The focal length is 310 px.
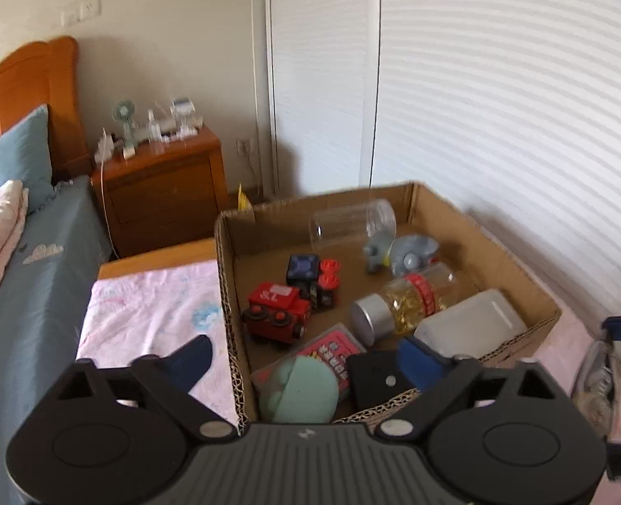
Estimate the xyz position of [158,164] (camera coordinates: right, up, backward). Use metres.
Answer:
(-0.503, 0.300, -0.908)

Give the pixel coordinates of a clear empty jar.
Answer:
(350, 226)

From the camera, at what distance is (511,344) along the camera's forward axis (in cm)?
16.4

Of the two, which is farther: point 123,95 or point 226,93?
point 226,93

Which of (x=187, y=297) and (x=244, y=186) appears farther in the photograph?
(x=244, y=186)

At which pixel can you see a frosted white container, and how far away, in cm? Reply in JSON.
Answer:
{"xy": [470, 323], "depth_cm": 21.2}

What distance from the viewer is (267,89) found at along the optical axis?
1.285 m

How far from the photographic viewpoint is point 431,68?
50.1cm

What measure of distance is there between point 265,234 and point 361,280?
118 mm

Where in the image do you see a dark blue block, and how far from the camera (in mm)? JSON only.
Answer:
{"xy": [303, 270], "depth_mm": 284}

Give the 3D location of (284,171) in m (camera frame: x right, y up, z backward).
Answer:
(-0.122, 0.390, -1.432)

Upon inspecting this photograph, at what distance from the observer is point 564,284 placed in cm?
38.6

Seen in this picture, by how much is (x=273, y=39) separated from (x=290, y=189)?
0.719 m

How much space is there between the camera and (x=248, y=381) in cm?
19.7

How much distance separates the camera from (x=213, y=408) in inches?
8.56

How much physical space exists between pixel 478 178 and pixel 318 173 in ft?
2.338

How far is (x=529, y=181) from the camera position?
0.407m

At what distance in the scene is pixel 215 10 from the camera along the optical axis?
38.40 inches

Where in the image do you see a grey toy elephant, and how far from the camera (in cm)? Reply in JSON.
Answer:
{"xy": [400, 253], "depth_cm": 28.4}

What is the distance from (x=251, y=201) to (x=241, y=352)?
1.494 metres

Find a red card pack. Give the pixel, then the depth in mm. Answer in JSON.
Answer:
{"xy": [330, 350], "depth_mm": 231}

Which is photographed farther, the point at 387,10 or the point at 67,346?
the point at 387,10

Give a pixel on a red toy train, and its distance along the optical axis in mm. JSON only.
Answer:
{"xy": [276, 313], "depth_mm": 235}
